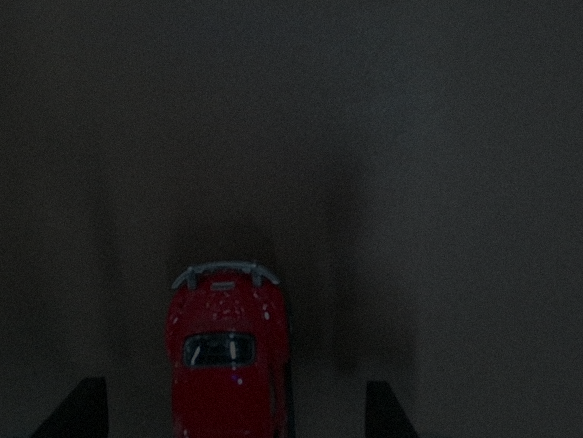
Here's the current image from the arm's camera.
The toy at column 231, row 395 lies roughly 29 mm from the fingertips.
